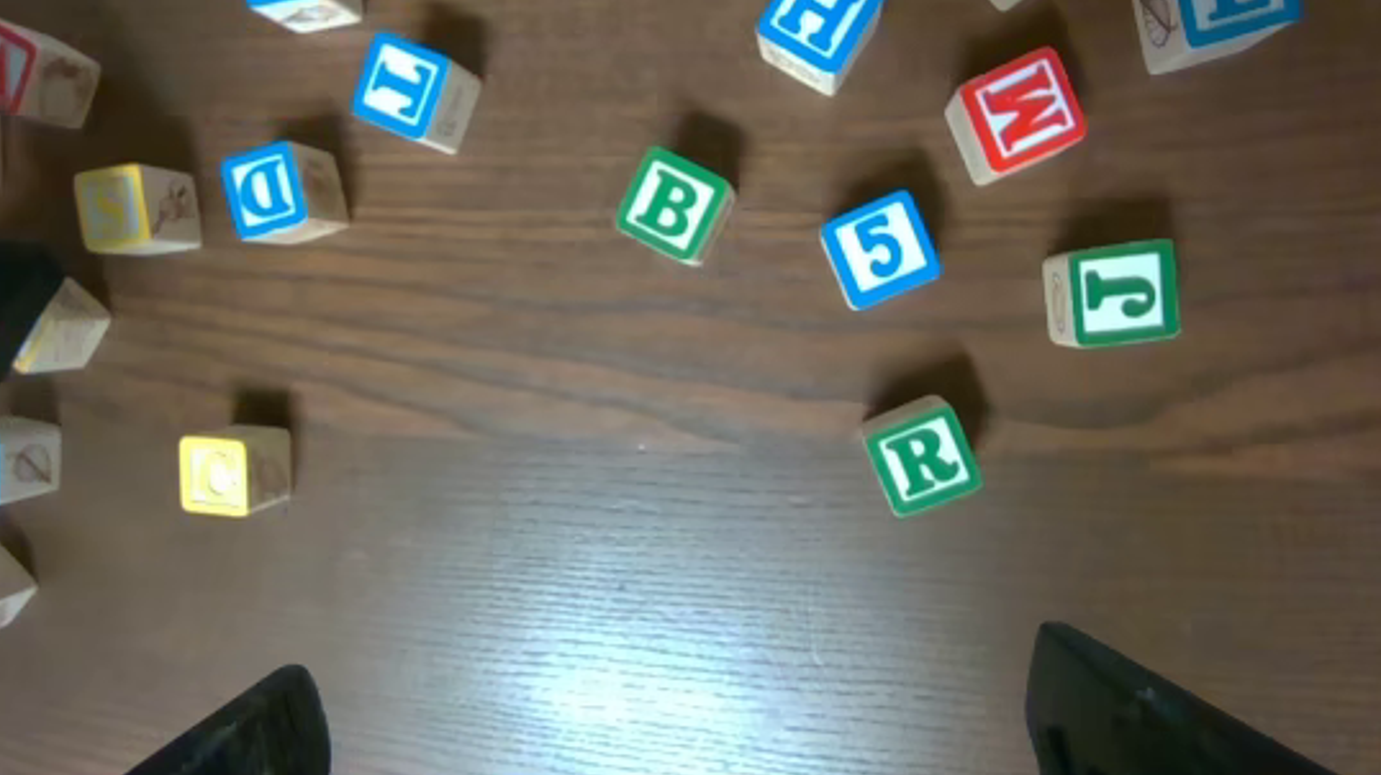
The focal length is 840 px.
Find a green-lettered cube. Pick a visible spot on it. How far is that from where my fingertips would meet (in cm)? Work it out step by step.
Where the fingertips would meet: pixel (647, 715), depth ≈ 9.5 cm
Green-lettered cube: pixel (1110, 286), depth ≈ 25.6 cm
Forward = object depth - fingertip depth = 25.6 - 9.5 = 16.1 cm
Right of the fingertips ≈ 14.3 cm
Down from the fingertips ≈ -7.3 cm
Straight-line distance = √(forward² + right² + down²) = √(16.1² + 14.3² + (-7.3)²) = 22.7 cm
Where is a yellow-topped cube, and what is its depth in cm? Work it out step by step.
Pixel: (134, 198)
Edge pixels: (138, 165), (138, 252)
Apparent size = 252 - 165 = 87 px
Real size ≈ 3.3 cm
Depth = focal length × real size / apparent size = 840 × 3.3 / 87 = 31.9 cm
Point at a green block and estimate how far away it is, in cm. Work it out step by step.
Pixel: (917, 440)
Edge pixels: (902, 408), (941, 503)
Apparent size = √((941 - 902)² + (503 - 408)²) = 103 px
Real size ≈ 3.4 cm
Depth = focal length × real size / apparent size = 840 × 3.4 / 103 = 27.7 cm
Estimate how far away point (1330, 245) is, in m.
0.269
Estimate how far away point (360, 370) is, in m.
0.341
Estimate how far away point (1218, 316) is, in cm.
27.8
